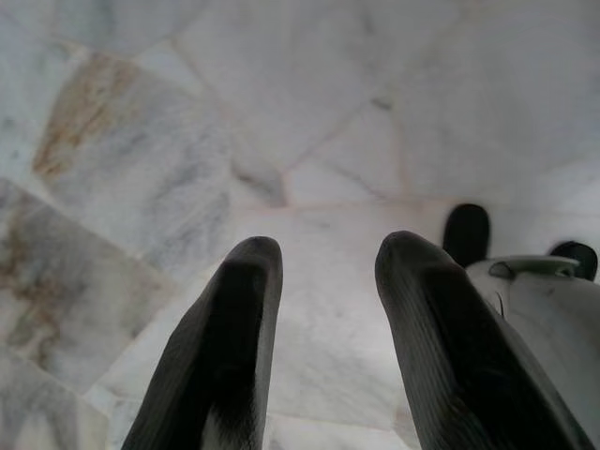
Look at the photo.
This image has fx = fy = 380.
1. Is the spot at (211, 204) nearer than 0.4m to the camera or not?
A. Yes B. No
B
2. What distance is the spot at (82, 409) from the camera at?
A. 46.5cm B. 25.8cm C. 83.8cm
C
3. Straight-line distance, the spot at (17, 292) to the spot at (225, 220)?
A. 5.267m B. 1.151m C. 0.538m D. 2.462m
C
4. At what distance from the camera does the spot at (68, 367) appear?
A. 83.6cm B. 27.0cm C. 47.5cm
A
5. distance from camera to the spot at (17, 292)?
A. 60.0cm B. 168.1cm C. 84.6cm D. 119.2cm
C
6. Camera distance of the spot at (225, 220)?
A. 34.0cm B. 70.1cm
B
